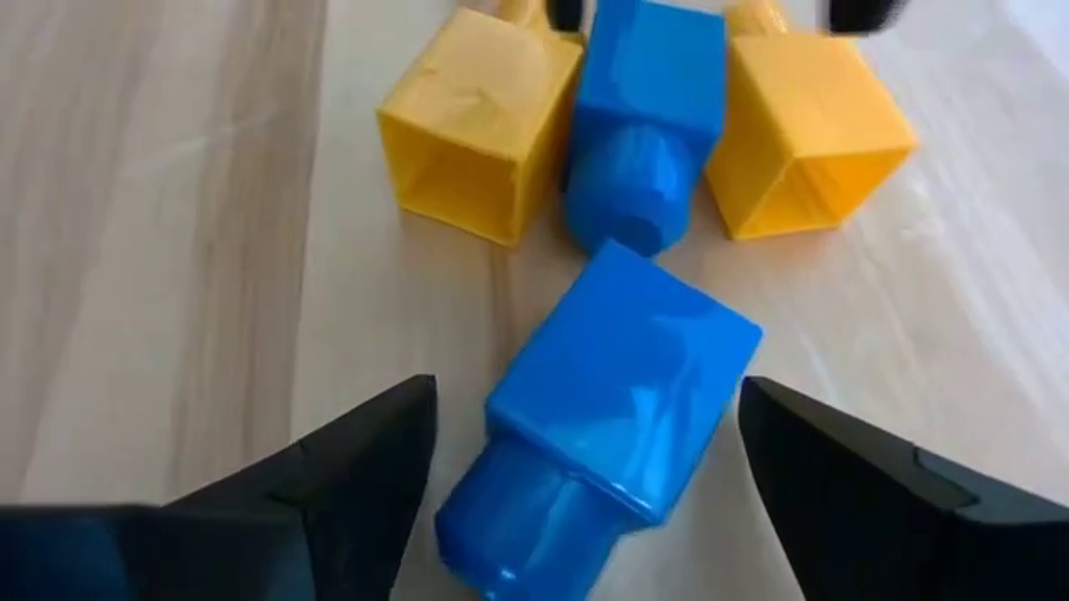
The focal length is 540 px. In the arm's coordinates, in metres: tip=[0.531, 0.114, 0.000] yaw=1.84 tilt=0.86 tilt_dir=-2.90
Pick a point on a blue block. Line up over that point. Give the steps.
Blue block: pixel (610, 398)
Going straight down, the gripper lands at: (590, 395)
Gap right in the picture ≈ -0.001 m
Gap up in the picture ≈ -0.011 m
Picture right, in the arm's axes = (cos(yaw), sin(yaw)) = (cos(1.84), sin(1.84)) = (-0.266, 0.964)
Picture up, in the arm's axes = (-sin(yaw), cos(yaw)) = (-0.964, -0.266)
Move = gap right · picture right + gap up · picture up = -0.001 · (-0.266, 0.964) + (-0.011) · (-0.964, -0.266) = (0.011, 0.002) m
New position = tip + move = (0.531, 0.114) + (0.011, 0.002) = (0.542, 0.116) m
Length of the move = √(0.011² + 0.002²) = 0.011 m
Already lined up (within 0.02 m)? 0.011 < 0.02, so yes
